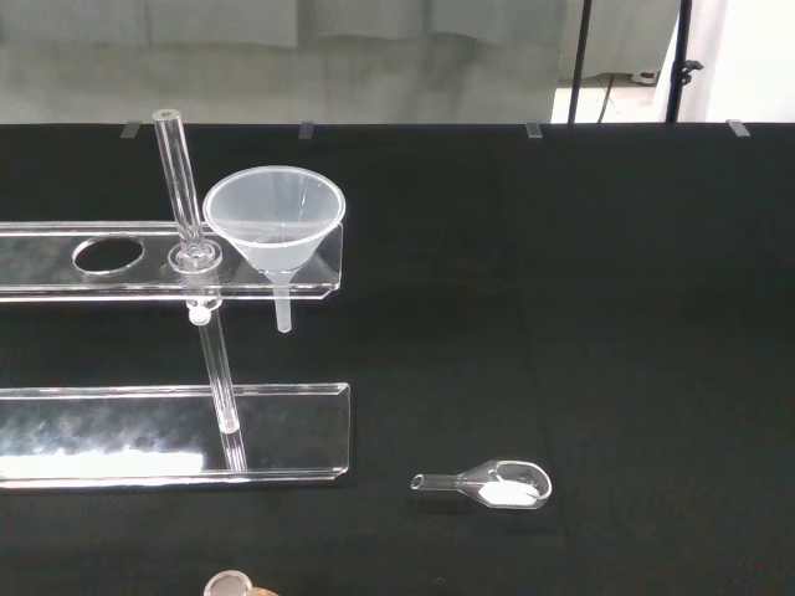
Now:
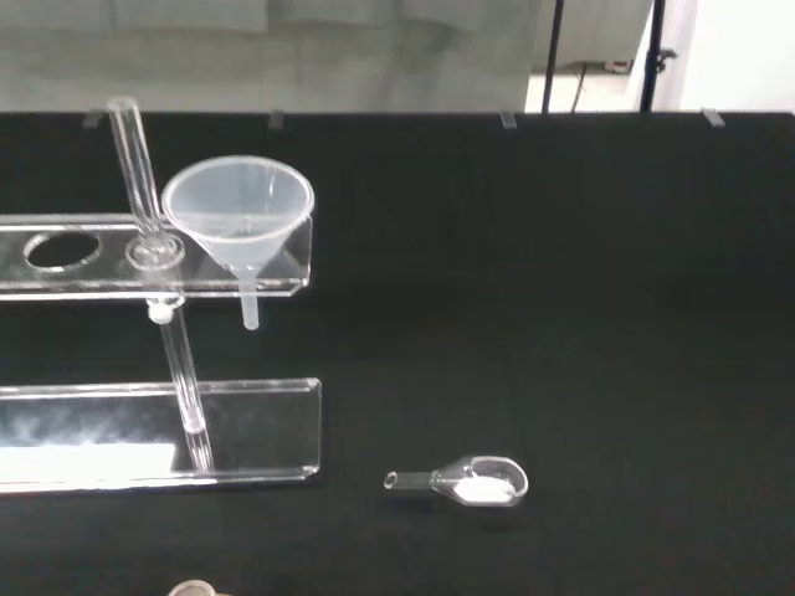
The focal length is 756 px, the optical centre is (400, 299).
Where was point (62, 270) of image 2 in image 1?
[108, 273]
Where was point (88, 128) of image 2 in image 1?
[126, 139]
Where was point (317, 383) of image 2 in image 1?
[346, 386]
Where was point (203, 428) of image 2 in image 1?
[237, 429]
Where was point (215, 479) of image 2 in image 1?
[248, 478]
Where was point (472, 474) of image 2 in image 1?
[497, 478]
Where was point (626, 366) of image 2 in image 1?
[651, 373]
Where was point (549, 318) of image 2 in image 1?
[574, 325]
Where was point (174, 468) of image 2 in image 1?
[209, 467]
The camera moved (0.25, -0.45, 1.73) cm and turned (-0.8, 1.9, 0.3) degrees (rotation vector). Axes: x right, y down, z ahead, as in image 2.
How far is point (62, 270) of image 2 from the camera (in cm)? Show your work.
Match in image 1: (108, 273)
Lens distortion: small
Without the rotation = (108, 273) rotated by (0.8, -1.9, -0.3) degrees = (78, 264)
Disparity in x = 78 - 62 = 16 px
Pixels from centre = 78 - 400 = -322 px
Depth = (focal length · move right - pixels from centre · move ahead) / disparity = (756 · 0.25 - (-322) · 1.73) / 16 = (189 - (-557.06)) / 16 = 746.06 / 16 = 46.6 cm
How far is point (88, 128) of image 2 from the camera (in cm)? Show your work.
Match in image 1: (126, 139)
Lens distortion: small
Without the rotation = (126, 139) rotated by (0.8, -1.9, -0.3) degrees = (96, 127)
Disparity in x = 96 - 88 = 8 px, too small to triangulate
Depth ≈ 96.7 cm
